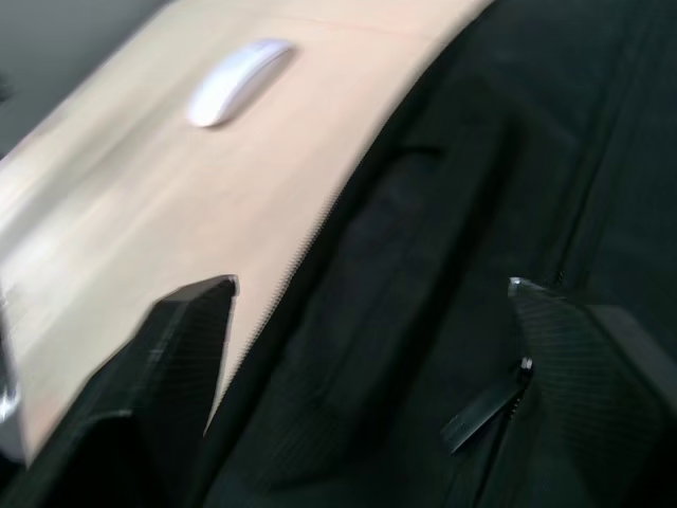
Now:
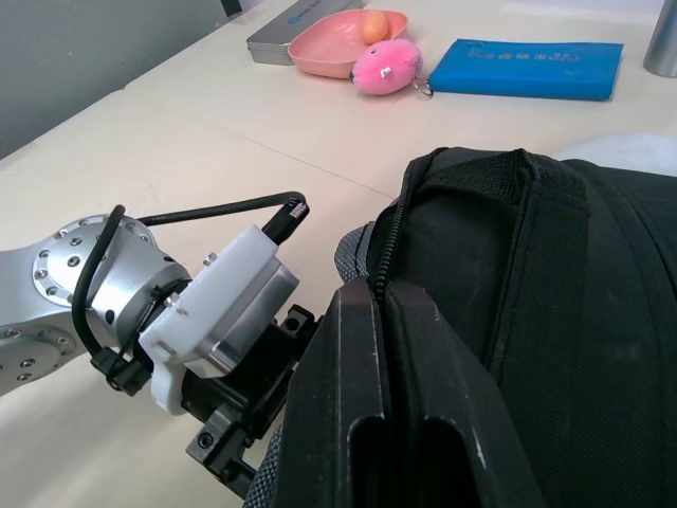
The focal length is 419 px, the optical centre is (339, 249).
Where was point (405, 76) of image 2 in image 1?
out of view
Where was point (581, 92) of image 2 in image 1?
out of view
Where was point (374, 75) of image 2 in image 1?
out of view
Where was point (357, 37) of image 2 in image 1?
out of view
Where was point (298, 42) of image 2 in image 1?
out of view
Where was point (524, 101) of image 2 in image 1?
out of view
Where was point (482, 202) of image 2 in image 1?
moved
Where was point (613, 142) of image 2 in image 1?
out of view
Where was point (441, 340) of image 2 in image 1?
on the gripper
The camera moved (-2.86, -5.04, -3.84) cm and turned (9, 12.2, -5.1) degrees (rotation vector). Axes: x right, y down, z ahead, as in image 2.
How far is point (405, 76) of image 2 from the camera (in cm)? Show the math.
Same point in image 1: out of view, so can't triangulate
Estimated depth ~ 44.2 cm
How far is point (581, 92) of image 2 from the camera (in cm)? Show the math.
Same point in image 1: out of view, so can't triangulate
Estimated depth ~ 39.4 cm
